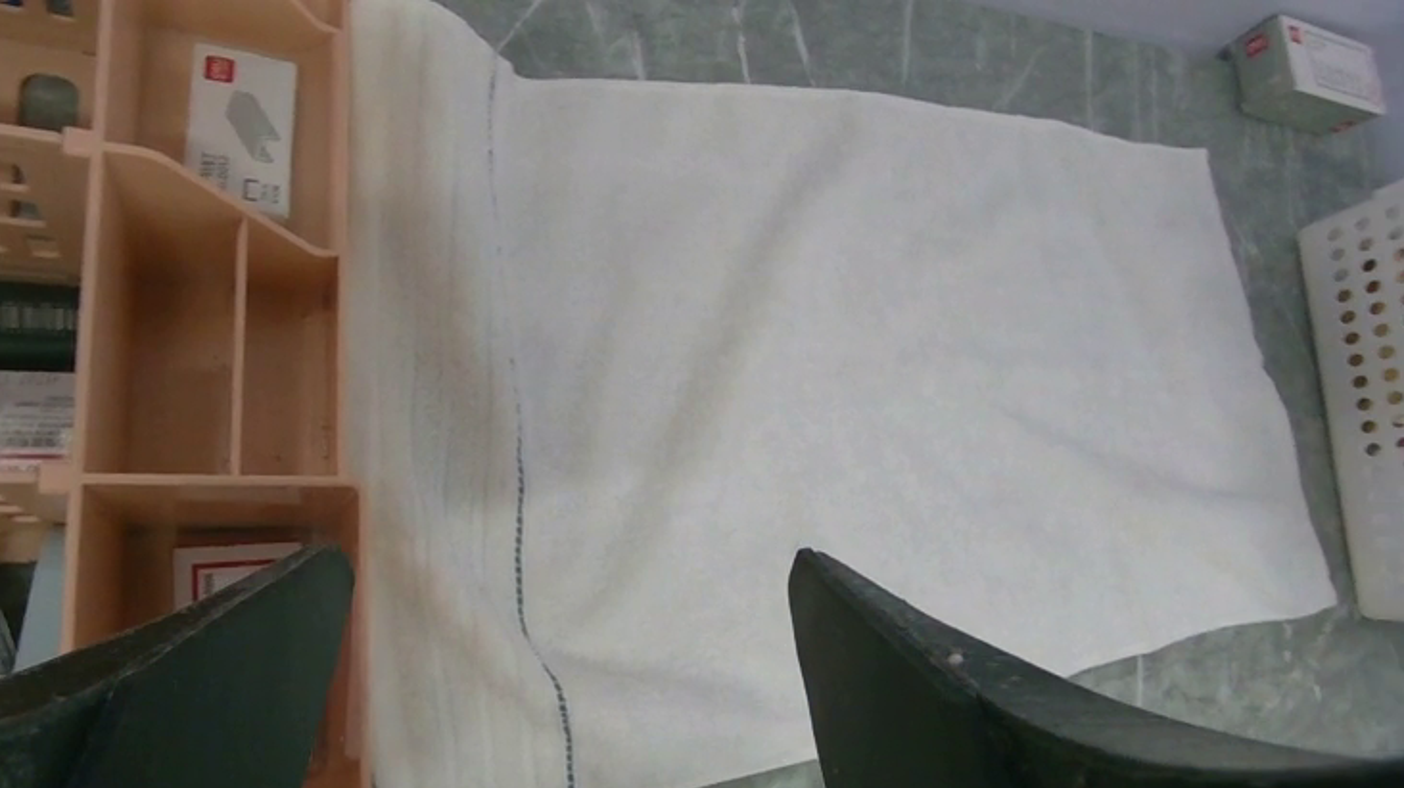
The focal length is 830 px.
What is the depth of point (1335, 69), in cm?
56.6
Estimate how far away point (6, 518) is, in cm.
22.8
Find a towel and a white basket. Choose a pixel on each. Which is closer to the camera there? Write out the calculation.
Towel: at (756, 321), depth ≈ 37.2 cm
White basket: at (1357, 244), depth ≈ 53.9 cm
Depths: 37.2 < 53.9
Closer: towel
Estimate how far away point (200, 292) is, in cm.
25.4
